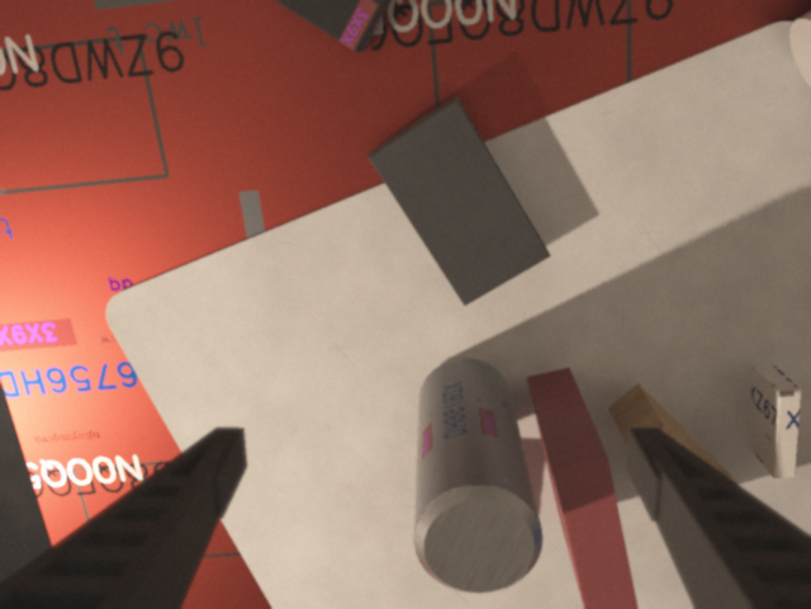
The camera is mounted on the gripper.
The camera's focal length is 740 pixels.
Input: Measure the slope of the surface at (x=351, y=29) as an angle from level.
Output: 0 degrees
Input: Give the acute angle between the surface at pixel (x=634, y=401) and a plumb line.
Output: 0 degrees
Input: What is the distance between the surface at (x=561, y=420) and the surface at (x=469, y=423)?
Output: 0.053 m
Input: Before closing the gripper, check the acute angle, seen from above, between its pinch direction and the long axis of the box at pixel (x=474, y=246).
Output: 58 degrees
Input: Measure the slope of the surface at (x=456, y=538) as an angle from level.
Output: 0 degrees
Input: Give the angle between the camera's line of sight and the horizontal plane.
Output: 70 degrees
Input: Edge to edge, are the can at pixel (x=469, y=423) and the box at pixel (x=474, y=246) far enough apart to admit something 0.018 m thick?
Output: yes
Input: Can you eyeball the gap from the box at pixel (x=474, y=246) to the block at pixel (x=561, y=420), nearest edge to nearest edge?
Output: 0.062 m
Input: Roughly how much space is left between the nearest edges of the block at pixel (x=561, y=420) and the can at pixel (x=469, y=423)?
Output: 0.010 m
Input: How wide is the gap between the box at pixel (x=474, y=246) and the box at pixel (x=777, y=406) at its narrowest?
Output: 0.138 m
